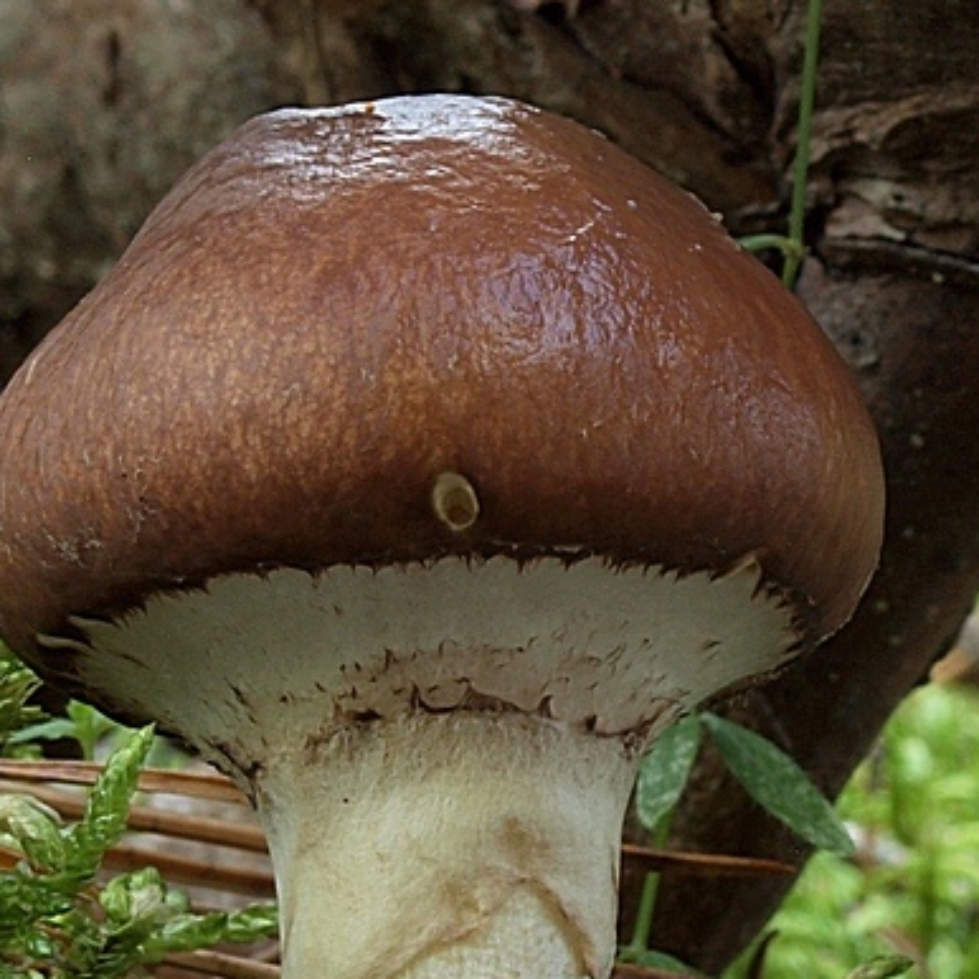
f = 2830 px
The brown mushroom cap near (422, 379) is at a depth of 16 centimeters.
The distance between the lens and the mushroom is 18 centimeters.
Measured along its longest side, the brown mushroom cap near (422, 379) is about 5 centimeters.
